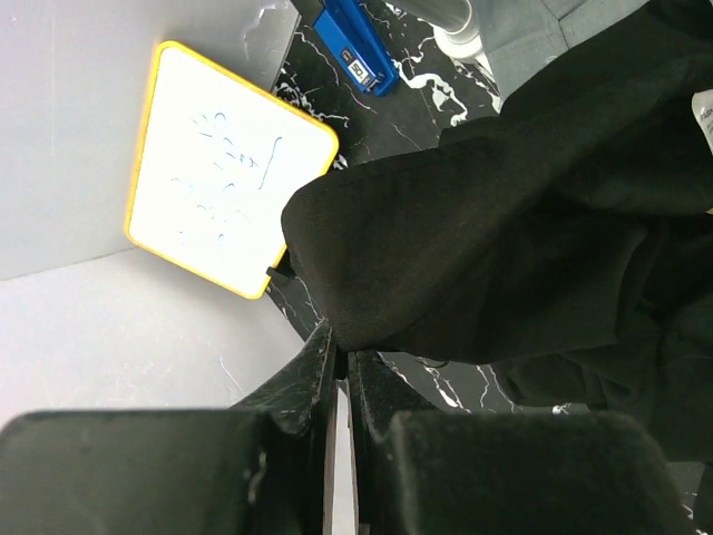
Which one is more in the foreground, point (248, 68) or point (334, 334)?
point (334, 334)
Point (407, 301) and point (564, 232): which of them is farther from the lens?
point (564, 232)
Depth to point (26, 95), please. Roughly is fine.
401 mm
How far do you reckon point (407, 301) is from point (177, 284)? Roughly is fine.
593 mm
